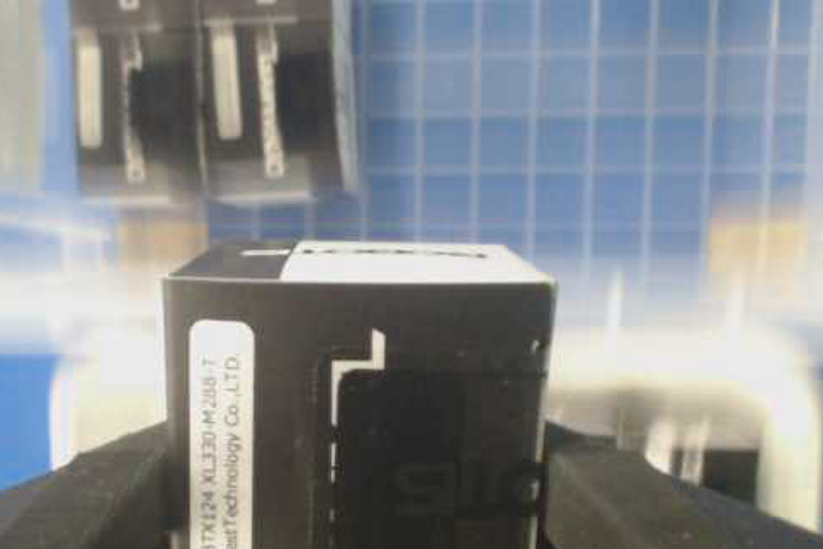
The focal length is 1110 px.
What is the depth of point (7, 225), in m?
0.36
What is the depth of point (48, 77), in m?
0.39
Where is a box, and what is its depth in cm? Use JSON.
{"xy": [354, 390], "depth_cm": 12.9}
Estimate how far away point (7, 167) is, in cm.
36.1
